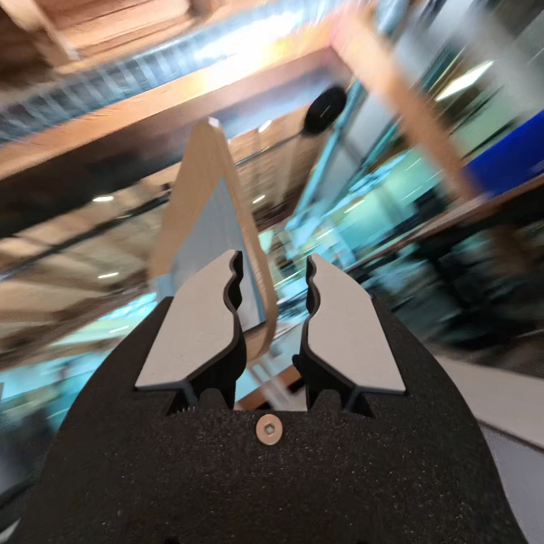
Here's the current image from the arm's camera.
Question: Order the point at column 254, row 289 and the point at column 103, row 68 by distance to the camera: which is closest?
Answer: The point at column 254, row 289.

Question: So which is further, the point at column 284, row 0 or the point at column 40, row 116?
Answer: The point at column 284, row 0.

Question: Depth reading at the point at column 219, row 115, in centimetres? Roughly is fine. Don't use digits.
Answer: Two hundred twelve centimetres.

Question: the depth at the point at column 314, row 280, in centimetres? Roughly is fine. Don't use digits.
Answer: Ten centimetres.

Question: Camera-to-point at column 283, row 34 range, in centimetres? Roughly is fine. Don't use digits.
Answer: One hundred seventy-nine centimetres.

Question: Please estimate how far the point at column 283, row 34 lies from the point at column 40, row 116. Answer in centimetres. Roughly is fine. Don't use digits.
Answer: One hundred eighty-two centimetres.

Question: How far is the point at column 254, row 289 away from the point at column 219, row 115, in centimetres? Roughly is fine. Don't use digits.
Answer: Two hundred forty-nine centimetres.

